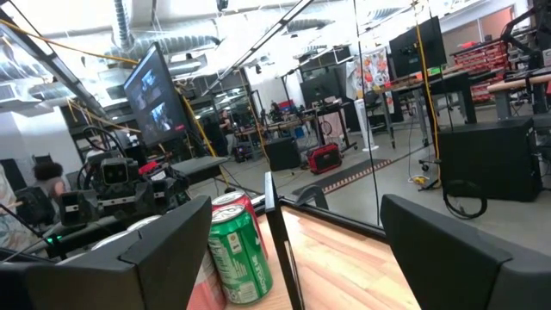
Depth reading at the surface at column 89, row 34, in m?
3.60 m
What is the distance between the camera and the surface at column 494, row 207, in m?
1.85 m
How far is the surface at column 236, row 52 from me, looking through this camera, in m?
4.91 m
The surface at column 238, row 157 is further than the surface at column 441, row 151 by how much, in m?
3.11 m
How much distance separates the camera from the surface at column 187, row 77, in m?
4.89 m
